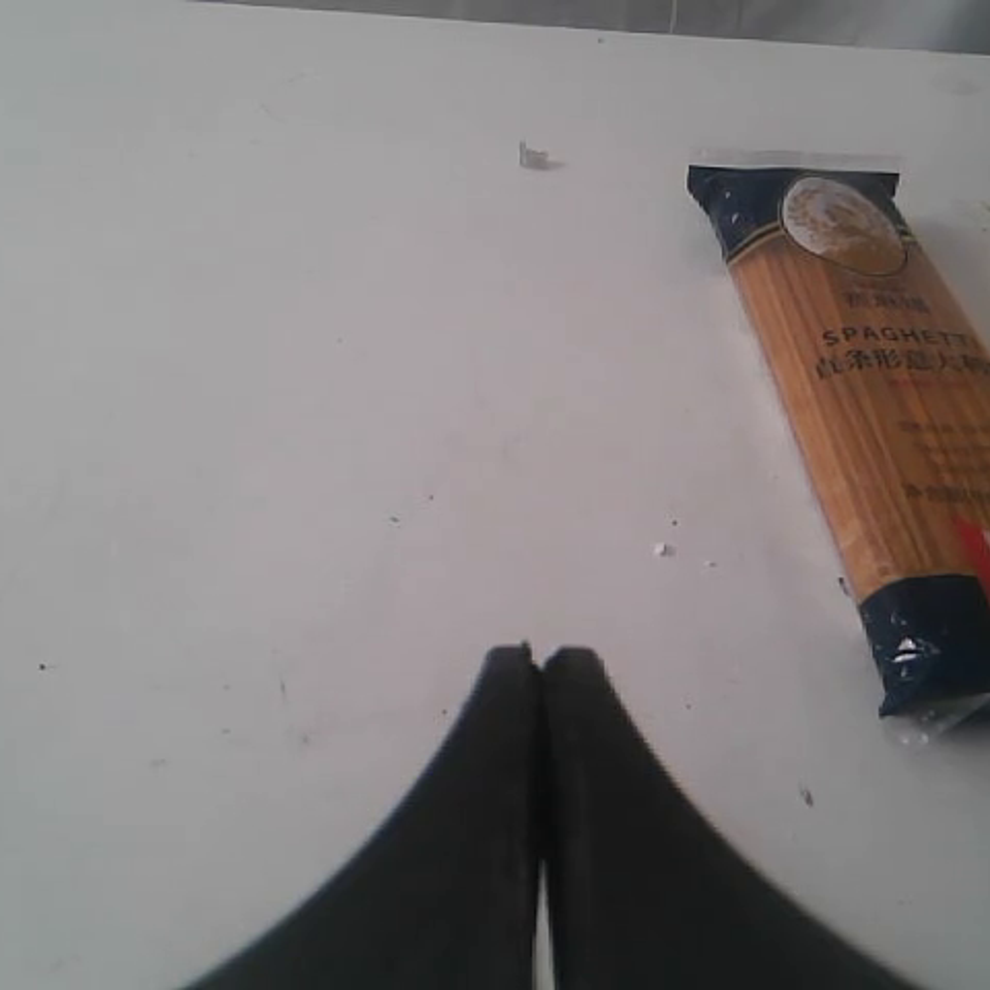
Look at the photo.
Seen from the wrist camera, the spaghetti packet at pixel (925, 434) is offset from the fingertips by 0.138 meters right.
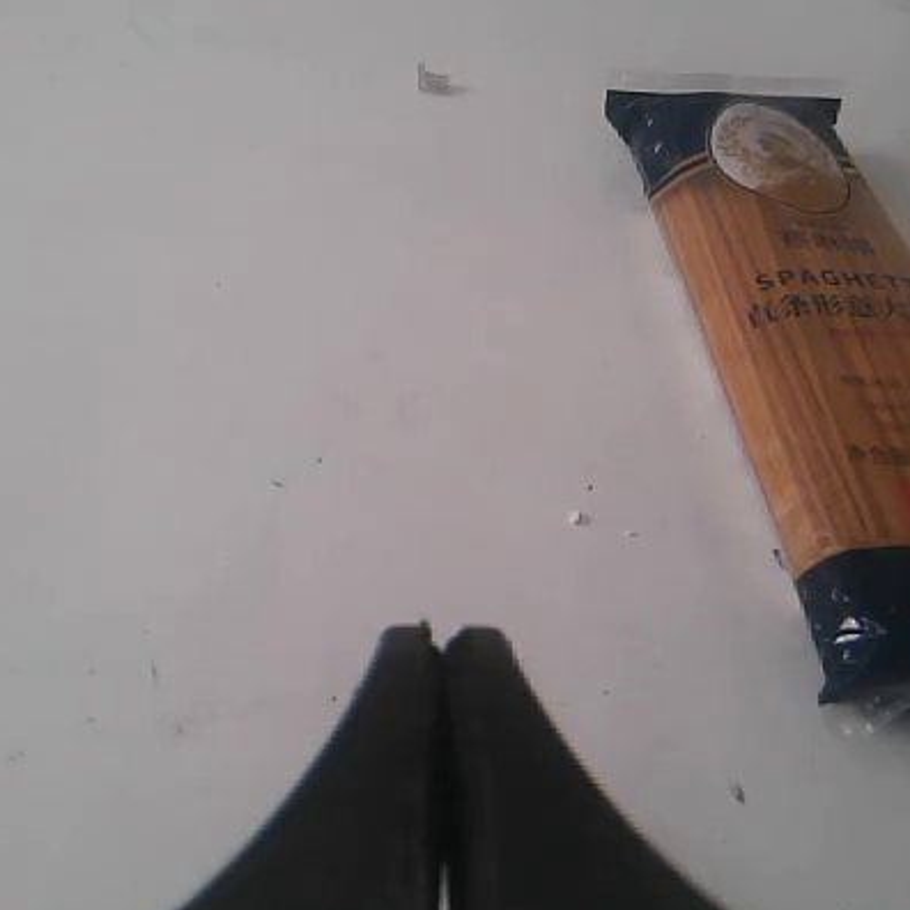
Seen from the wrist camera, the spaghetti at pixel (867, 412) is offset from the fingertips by 0.134 meters right.
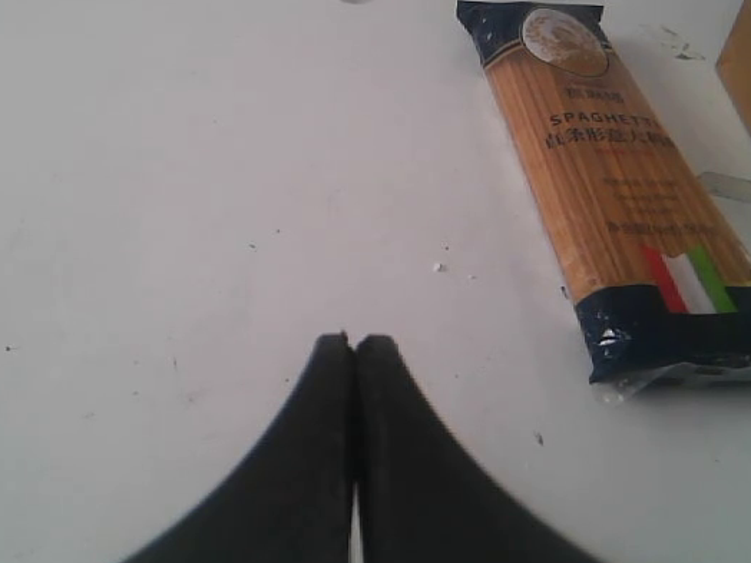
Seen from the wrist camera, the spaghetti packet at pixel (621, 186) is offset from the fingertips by 0.138 meters right.
